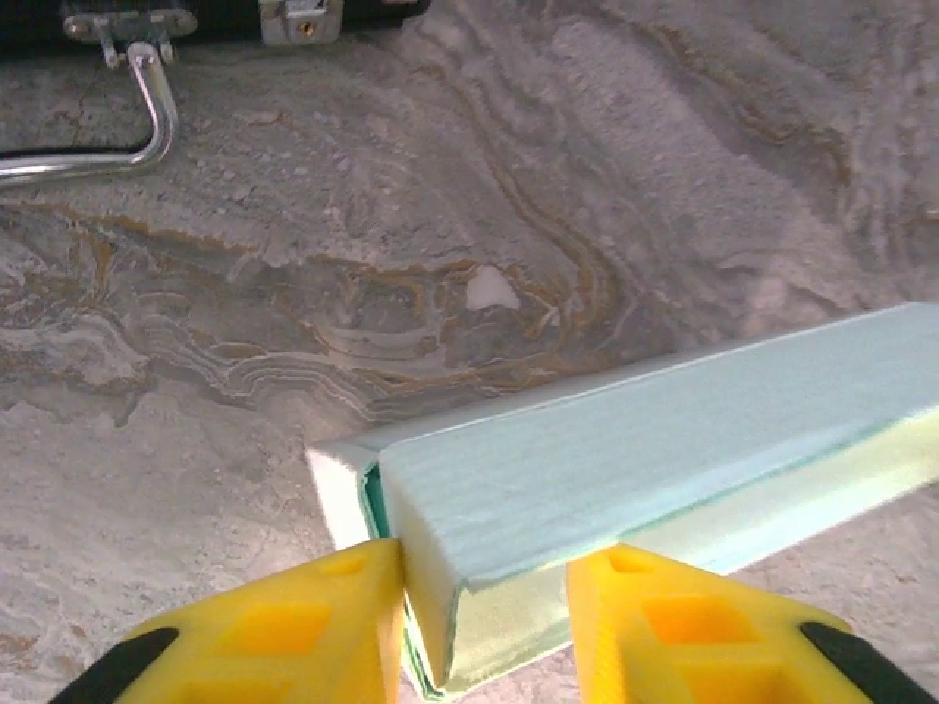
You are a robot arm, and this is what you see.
Which side would I find the ribbed black rectangular case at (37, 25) on relative to my fingers, left or right?
Left.
Along the direction of approach, how far does the ribbed black rectangular case lie ahead of the tips?
118 mm.
How much up-down offset separates the ribbed black rectangular case from the TCP's approach line in the tool frame?
86 mm up.
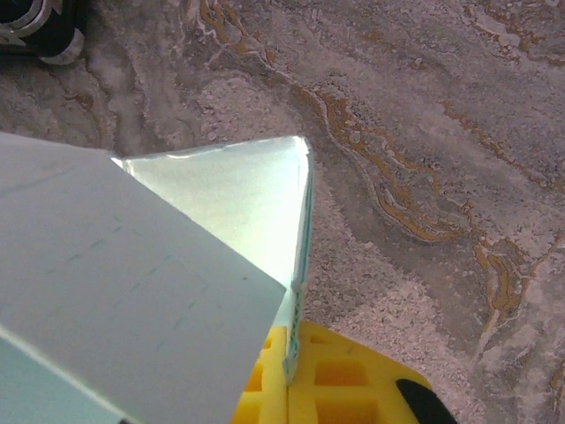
Which side would I find the black case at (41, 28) on relative to my fingers, left or right?
Left.
Along the direction of approach, how far does the black case lie ahead of the tips?
86 mm.
How much up-down offset separates the black case from the TCP's approach line in the tool frame?
80 mm up.
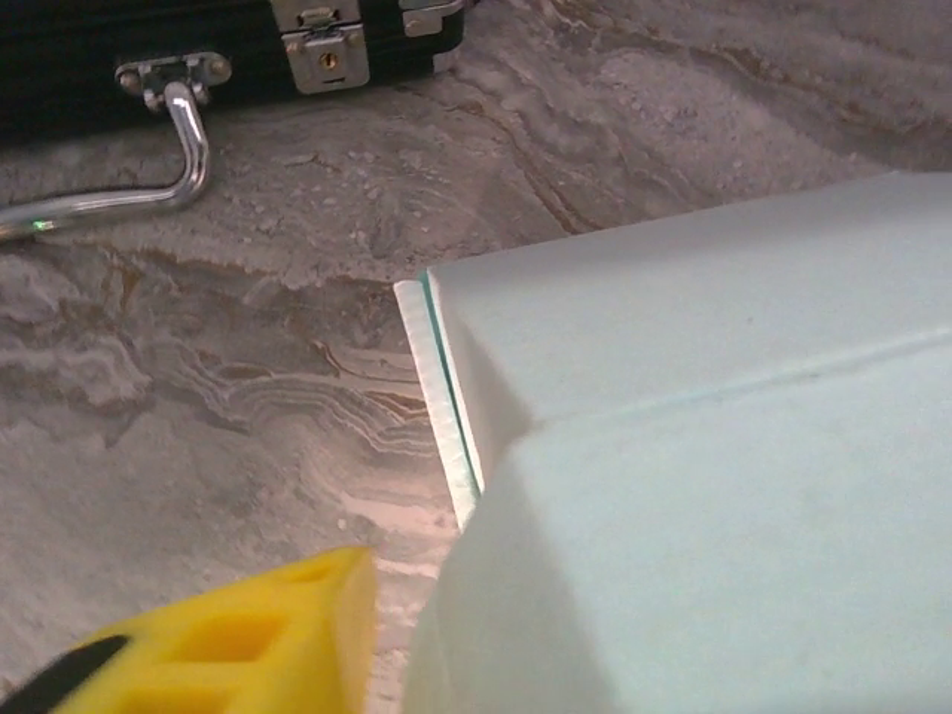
Which side would I find the black case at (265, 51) on relative to my fingers, left or right?
Left.
Along the direction of approach, how far does the black case lie ahead of the tips?
150 mm.
How much up-down offset separates the black case from the TCP's approach line in the tool frame?
81 mm up.
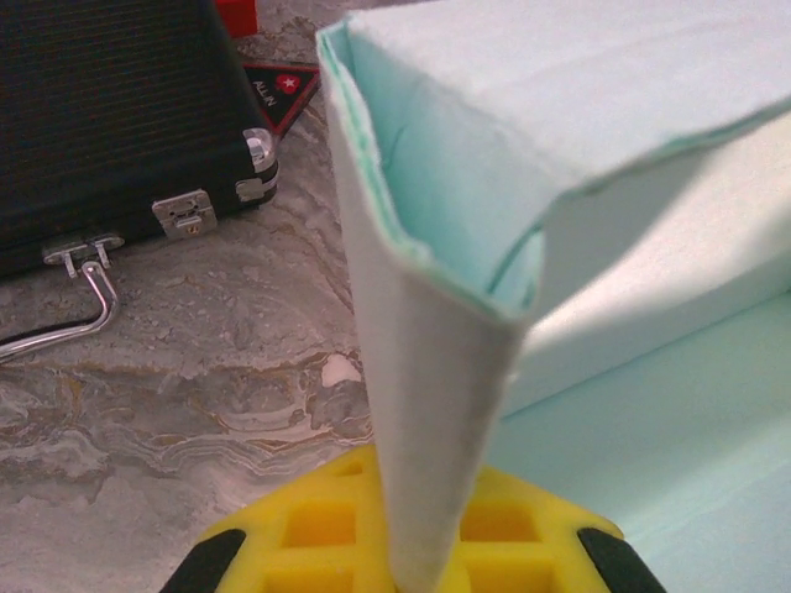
Which side would I find the black case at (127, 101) on relative to my fingers, left or right?
Left.
Along the direction of approach, how far does the black case lie ahead of the tips?
172 mm.
How much up-down offset separates the black case from the TCP's approach line in the tool frame?
57 mm up.
